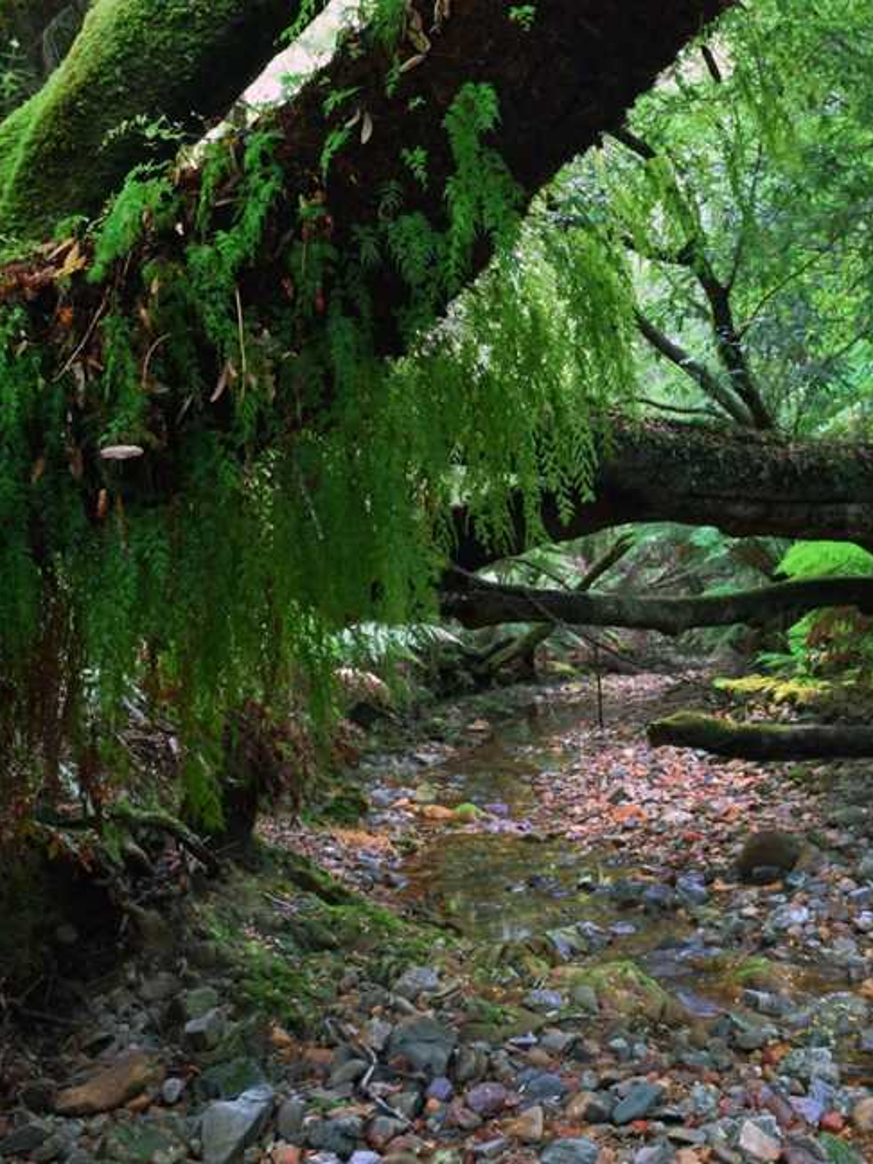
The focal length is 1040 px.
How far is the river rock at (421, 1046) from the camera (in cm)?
348.2
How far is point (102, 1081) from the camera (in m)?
3.102
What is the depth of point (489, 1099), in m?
3.225
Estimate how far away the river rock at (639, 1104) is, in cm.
314.5
